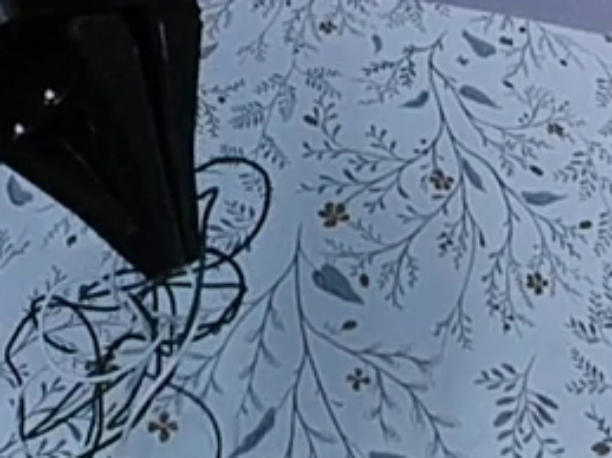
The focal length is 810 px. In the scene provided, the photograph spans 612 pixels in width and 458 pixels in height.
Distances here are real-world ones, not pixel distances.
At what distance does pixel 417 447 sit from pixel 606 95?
0.331 meters

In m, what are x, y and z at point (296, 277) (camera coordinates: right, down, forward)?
(-0.005, 0.027, 0.450)

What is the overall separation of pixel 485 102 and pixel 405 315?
0.633 ft

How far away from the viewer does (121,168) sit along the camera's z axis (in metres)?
0.228

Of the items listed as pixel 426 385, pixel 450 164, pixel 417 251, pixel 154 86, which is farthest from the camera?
pixel 450 164

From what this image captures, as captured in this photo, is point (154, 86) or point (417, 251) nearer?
point (154, 86)

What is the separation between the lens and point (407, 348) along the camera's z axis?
0.427m

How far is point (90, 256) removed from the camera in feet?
1.468

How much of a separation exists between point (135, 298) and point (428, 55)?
28.8cm

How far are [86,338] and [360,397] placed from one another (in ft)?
0.486

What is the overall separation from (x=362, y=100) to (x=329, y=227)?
0.115m

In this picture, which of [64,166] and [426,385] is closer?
[64,166]

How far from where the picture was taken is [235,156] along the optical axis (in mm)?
501

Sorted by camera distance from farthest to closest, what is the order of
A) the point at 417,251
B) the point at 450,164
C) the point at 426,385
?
the point at 450,164
the point at 417,251
the point at 426,385

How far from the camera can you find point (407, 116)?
53.7 cm

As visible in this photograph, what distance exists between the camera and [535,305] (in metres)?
0.451

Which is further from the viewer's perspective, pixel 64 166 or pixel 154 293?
pixel 154 293

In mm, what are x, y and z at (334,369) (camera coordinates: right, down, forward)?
(15, 73, 416)

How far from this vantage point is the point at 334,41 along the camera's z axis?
581 mm

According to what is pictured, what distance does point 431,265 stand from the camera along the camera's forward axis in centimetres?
46.2

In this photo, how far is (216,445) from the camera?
384 millimetres

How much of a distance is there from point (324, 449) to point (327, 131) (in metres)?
0.219

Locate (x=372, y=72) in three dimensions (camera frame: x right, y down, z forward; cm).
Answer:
(4.6, -11.2, 56.3)
